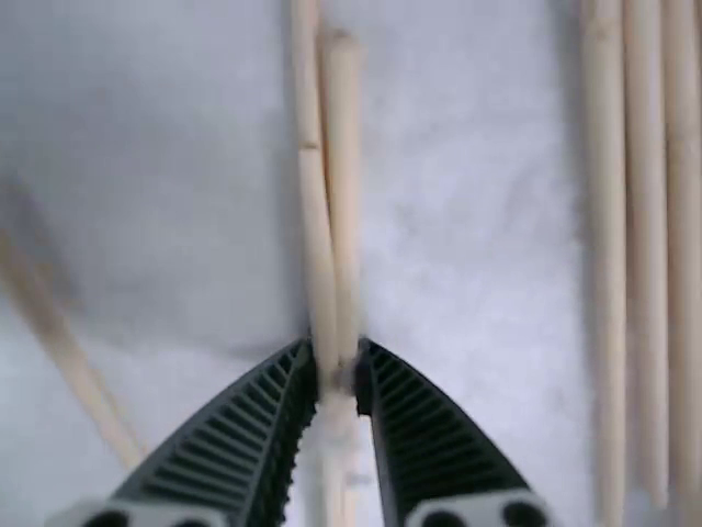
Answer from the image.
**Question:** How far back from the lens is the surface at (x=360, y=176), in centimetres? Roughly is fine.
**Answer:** 12 cm

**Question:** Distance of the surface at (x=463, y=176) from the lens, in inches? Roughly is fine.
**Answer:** 5 in

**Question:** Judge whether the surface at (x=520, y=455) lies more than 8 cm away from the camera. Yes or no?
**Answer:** Yes

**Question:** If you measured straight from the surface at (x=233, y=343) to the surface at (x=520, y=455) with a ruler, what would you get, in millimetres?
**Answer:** 97 mm

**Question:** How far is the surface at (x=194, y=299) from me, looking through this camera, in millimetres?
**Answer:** 136 mm

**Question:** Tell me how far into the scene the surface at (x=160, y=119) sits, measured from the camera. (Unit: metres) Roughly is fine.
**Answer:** 0.11 m

